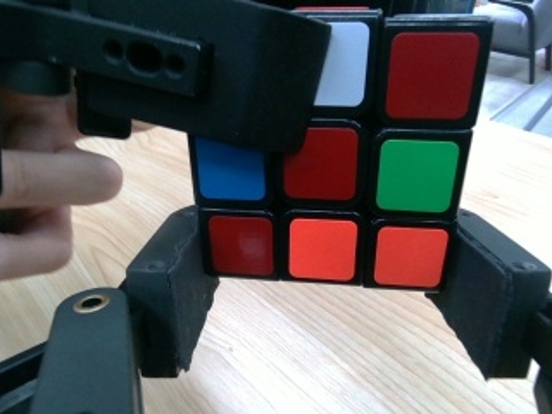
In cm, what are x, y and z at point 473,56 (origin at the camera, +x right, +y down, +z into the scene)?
(4.1, -3.1, 7.6)

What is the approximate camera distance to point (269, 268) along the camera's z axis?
0.10 metres

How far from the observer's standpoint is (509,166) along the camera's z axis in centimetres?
37.9

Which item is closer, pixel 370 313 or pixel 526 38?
pixel 370 313

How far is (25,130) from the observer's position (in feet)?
0.42

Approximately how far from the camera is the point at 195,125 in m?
0.07

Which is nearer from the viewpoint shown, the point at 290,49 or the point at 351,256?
the point at 290,49

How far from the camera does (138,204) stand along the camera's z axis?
12.56 inches

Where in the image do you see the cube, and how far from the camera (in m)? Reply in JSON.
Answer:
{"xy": [338, 173], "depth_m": 0.090}

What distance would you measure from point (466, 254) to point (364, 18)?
0.05m

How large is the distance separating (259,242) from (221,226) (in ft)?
0.06

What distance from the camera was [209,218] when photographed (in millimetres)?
84

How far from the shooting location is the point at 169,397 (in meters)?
0.19

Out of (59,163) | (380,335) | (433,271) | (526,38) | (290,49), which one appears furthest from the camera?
(526,38)

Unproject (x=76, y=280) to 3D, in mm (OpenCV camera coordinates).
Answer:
(-130, 48, 250)

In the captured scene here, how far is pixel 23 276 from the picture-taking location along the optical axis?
13.1cm

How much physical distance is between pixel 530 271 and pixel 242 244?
6.0 cm

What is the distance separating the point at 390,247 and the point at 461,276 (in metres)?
0.02
